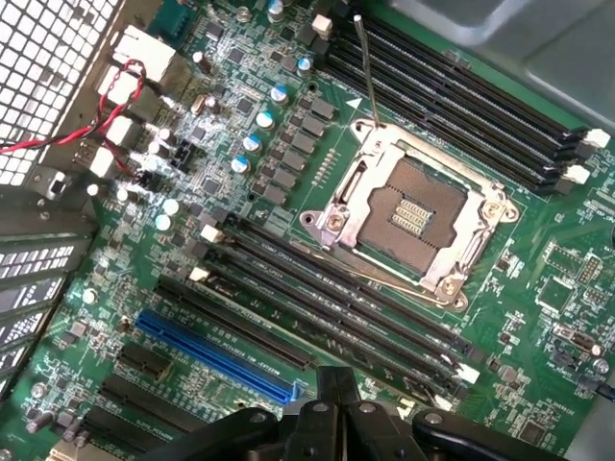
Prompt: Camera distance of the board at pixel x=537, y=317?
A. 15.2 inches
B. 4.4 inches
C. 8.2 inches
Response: C. 8.2 inches

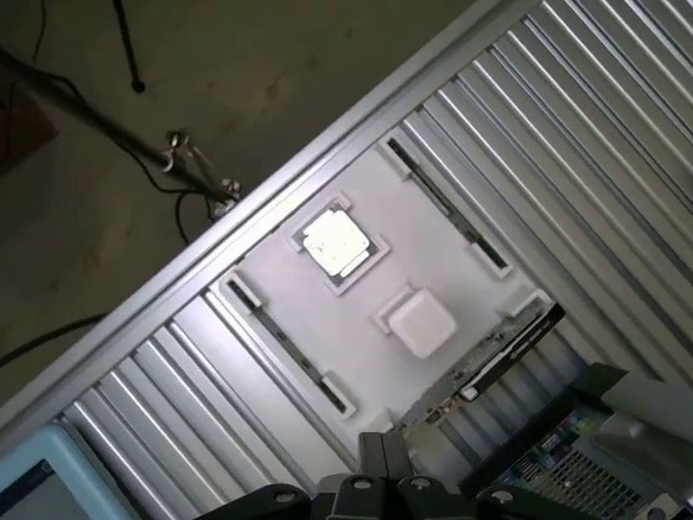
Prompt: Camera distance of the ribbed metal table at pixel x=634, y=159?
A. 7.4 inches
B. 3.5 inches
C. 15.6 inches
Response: C. 15.6 inches

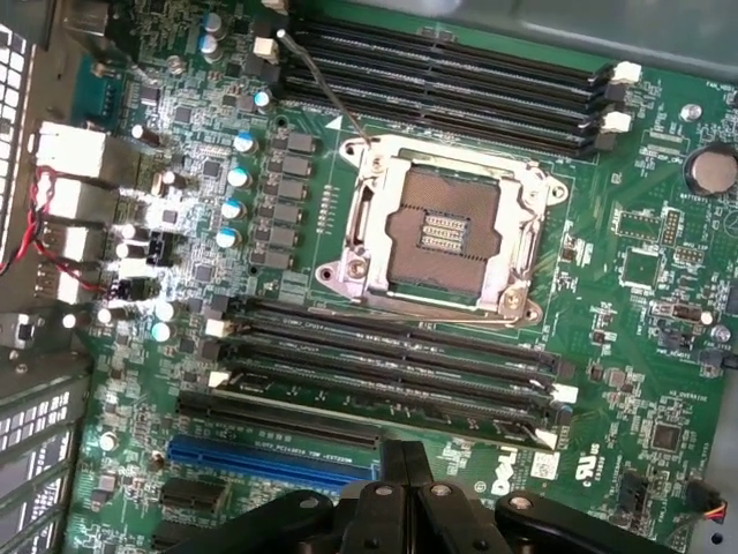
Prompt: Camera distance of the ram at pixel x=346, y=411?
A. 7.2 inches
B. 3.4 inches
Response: A. 7.2 inches

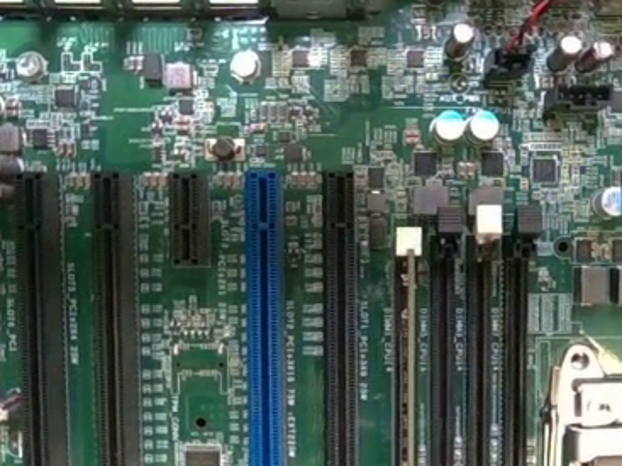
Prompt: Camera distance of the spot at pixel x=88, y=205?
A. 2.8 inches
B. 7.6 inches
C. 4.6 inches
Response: B. 7.6 inches

